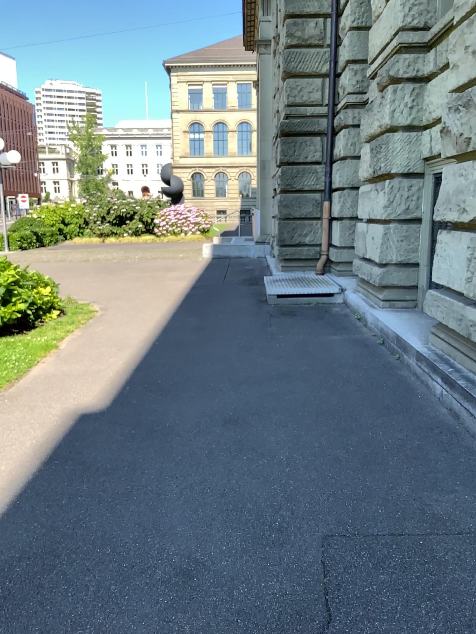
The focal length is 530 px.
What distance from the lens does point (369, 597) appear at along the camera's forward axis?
2045 millimetres

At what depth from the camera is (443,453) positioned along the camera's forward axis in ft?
10.2

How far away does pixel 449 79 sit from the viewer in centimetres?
417

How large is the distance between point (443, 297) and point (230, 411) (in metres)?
2.00

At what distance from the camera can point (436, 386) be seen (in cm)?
408

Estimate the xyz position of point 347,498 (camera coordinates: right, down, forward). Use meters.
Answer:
(0.56, 0.95, 2.69)

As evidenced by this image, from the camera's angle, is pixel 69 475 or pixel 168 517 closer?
pixel 168 517

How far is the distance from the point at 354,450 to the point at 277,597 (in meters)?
1.28

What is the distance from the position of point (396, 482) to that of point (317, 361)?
2055 mm

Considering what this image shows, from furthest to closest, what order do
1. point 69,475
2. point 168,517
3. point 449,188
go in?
point 449,188 → point 69,475 → point 168,517

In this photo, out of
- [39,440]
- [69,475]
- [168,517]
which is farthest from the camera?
[39,440]

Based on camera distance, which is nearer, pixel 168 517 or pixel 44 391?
pixel 168 517

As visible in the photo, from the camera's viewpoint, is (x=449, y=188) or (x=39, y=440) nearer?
(x=39, y=440)

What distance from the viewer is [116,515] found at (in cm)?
258

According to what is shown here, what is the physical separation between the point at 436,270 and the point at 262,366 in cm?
171

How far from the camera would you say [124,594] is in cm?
208

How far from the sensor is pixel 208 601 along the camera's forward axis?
2031mm

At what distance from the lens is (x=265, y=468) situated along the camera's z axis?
3010mm

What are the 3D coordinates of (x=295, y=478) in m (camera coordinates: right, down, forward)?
(0.32, 0.92, 2.89)

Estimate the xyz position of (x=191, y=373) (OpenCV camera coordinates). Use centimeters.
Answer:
(-40, 56, 461)

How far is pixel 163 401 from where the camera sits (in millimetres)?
4035

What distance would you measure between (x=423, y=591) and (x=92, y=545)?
1405 mm

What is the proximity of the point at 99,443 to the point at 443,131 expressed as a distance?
350cm
